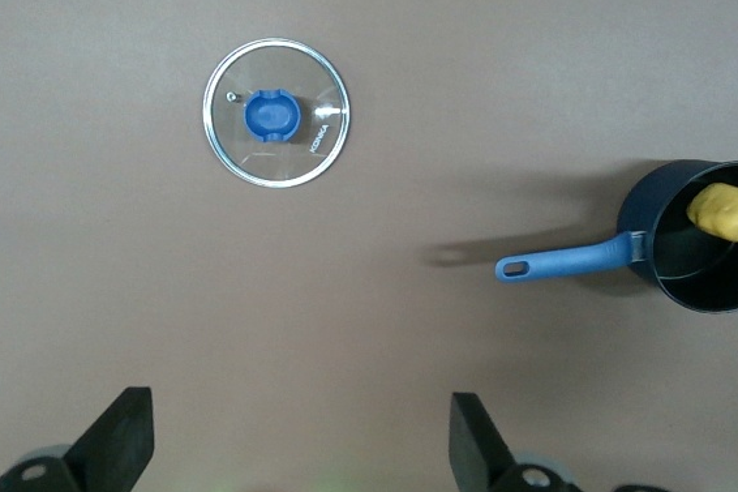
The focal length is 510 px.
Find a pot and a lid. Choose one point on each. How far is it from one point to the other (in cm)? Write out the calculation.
Pot: pixel (683, 270), depth: about 63.3 cm
Lid: pixel (277, 112), depth: about 55.1 cm
Offset in the image plane: about 53.5 cm
Depth offset = 63.3 - 55.1 = 8.2 cm
Distance = sqrt(offset in the image plane^2 + depth offset^2) = sqrt(53.5^2 + 8.2^2) = 54.1 cm
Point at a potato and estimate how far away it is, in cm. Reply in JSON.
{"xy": [724, 210], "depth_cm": 52.1}
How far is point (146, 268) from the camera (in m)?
0.648
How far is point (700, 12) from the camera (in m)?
0.571
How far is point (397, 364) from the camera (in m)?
0.674
